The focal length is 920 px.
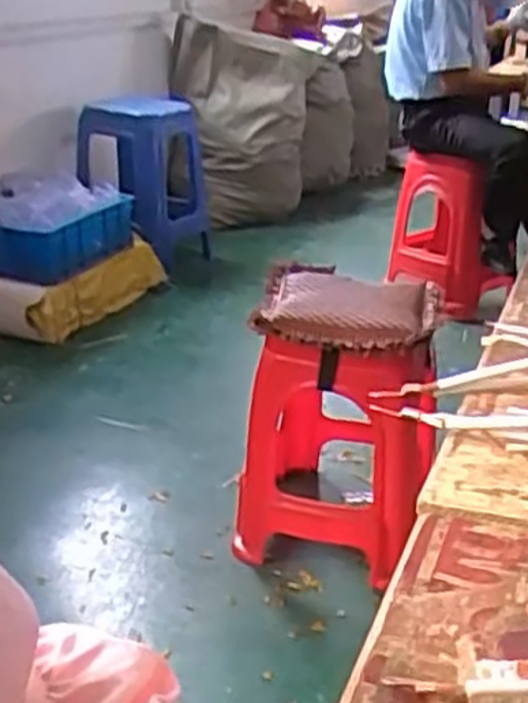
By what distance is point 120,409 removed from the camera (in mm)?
2316

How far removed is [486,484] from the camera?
0.597 metres

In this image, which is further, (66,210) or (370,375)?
(66,210)

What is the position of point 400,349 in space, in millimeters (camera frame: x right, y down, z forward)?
(222, -3, 1489)

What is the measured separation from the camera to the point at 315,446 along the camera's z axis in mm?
1905

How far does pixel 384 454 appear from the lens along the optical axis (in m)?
1.561

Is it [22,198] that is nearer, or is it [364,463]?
[364,463]

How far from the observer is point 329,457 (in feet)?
6.649

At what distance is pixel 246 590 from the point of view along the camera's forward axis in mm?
1649

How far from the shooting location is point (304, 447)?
6.288ft

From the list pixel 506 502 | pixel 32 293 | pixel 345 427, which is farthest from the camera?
pixel 32 293

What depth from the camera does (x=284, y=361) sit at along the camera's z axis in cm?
157.6

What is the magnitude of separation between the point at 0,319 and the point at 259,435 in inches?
42.74

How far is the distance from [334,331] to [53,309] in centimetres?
119.5

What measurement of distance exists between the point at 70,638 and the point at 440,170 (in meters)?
2.455

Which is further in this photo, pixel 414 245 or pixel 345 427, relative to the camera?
pixel 414 245

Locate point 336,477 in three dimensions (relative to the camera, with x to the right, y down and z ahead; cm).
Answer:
(15.4, 26.9, 193.9)

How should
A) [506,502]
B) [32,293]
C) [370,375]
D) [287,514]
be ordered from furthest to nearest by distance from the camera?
[32,293] > [287,514] > [370,375] > [506,502]

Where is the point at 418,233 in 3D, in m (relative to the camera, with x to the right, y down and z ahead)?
(0.465, -0.352, 2.788)

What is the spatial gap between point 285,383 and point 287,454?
0.365m

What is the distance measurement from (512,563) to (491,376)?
25.3cm

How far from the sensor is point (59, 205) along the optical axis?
2659mm

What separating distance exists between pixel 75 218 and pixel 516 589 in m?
2.292
